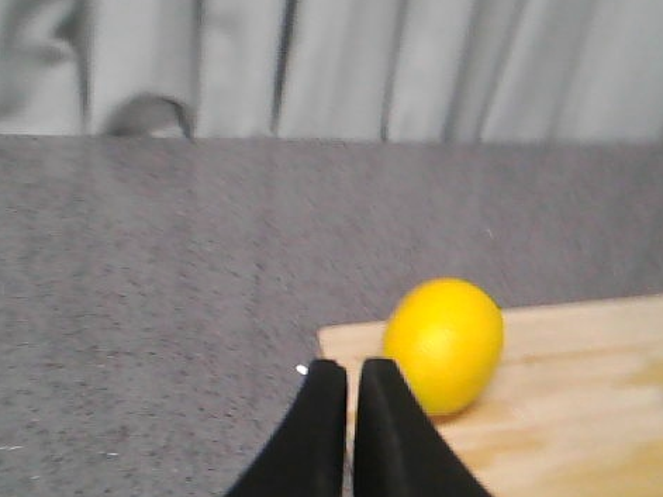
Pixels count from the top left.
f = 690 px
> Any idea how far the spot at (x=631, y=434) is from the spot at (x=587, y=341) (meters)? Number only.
0.083
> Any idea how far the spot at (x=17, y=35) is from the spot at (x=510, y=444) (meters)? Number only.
0.522
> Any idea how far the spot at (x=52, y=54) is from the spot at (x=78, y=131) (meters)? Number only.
0.075
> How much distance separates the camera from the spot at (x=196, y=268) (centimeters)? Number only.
52.8
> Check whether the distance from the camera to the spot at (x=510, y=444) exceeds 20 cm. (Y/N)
Y
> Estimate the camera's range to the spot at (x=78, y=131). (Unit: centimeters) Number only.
67.7
